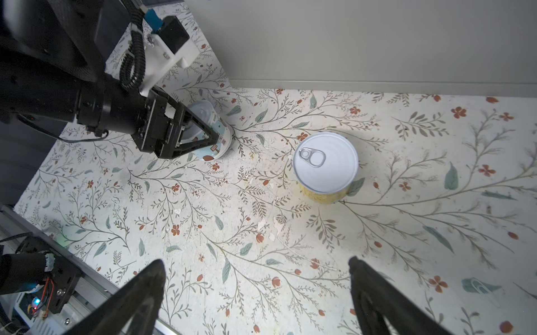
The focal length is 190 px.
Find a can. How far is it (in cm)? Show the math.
Pixel: (325, 158)
Endpoints: (295, 151), (352, 180)
Apparent span = √((352 - 295)² + (180 - 151)²) = 64 px
Physical span ≈ 7.4 cm
Depth = focal length · physical span / apparent span = 190 · 7.4 / 64 = 22.0 cm
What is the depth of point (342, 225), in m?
0.25
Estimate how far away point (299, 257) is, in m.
0.26
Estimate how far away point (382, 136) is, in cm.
27.6
